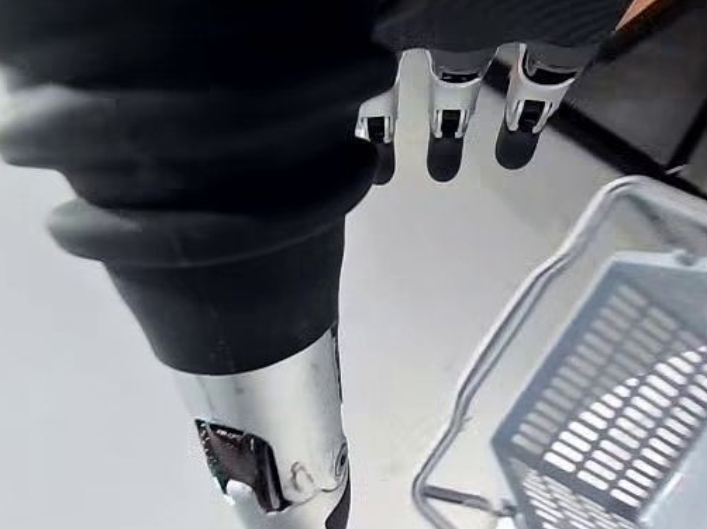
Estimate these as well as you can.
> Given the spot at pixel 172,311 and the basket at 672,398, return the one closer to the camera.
the spot at pixel 172,311
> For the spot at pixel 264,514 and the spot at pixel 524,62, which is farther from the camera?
the spot at pixel 524,62
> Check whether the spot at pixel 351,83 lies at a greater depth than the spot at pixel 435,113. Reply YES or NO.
NO
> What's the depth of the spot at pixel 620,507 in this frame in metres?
approximately 0.392 m
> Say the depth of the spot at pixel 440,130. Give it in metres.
approximately 0.189 m
